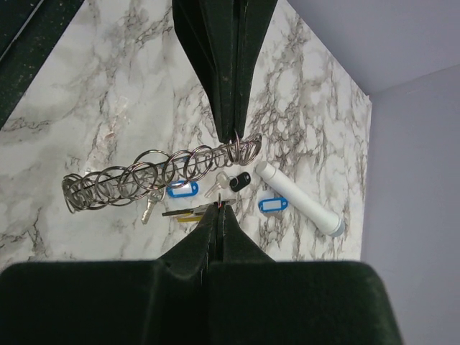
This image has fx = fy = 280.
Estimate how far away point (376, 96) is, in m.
0.841
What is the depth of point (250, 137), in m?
0.484
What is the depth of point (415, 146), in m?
0.695
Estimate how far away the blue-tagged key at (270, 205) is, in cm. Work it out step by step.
Actual size ≈ 5.0 cm
Edges: (258, 207), (287, 203)
Apparent size = sqrt((287 - 258)^2 + (207 - 203)^2) = 29 px
Distance = focal length * actual size / apparent size = 280 * 5.0 / 29 = 48.3 cm
